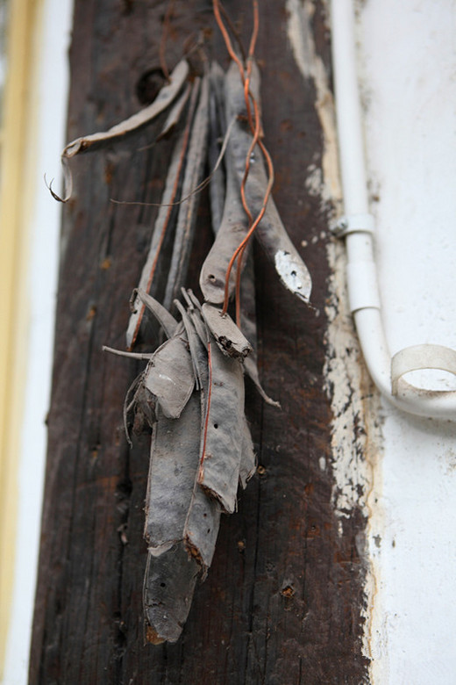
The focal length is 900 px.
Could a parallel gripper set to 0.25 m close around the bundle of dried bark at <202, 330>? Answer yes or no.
yes
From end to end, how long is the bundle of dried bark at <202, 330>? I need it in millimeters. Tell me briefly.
Tip to tip, the bundle of dried bark at <202, 330> measures about 440 mm.
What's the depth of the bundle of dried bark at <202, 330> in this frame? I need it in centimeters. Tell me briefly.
The bundle of dried bark at <202, 330> has a depth from the camera of 70.0 cm.
